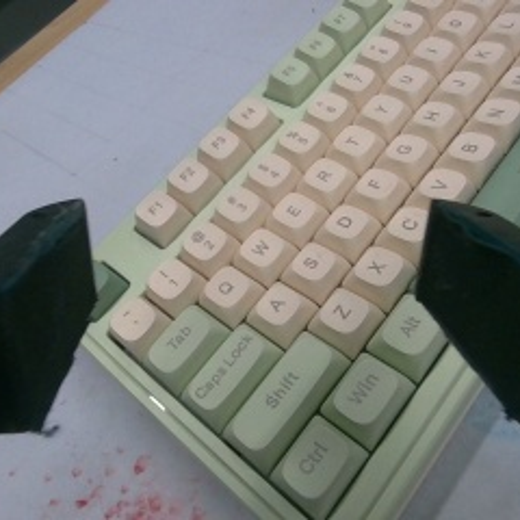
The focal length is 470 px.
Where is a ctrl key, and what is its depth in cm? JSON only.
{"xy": [313, 475], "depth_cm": 12.3}
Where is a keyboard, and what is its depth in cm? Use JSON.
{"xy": [479, 102], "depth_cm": 17.8}
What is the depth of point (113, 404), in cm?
18.6
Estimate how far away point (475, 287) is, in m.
0.089
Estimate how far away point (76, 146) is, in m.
0.296
